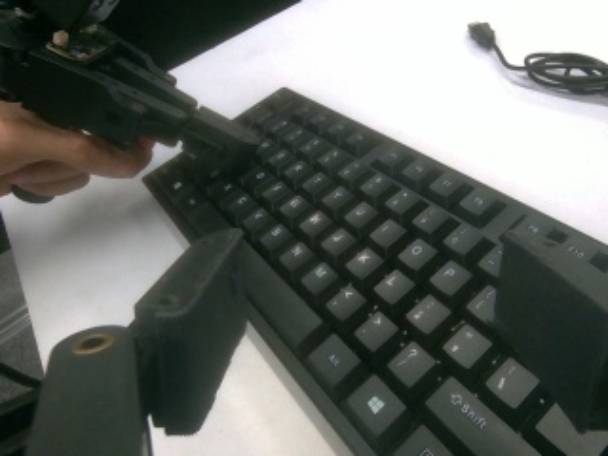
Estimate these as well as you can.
true distance the spot at [589, 103] to the spot at [274, 61]: 274 mm.
the spot at [373, 284] camera distance: 179 mm.
measured depth of the spot at [249, 268]: 205 mm.
est. distance the spot at [361, 274] to the spot at [360, 151]: 88 mm.
depth of the spot at [274, 61]: 404 mm.
farther of the spot at [360, 151] and the spot at [504, 320]: The spot at [360, 151].
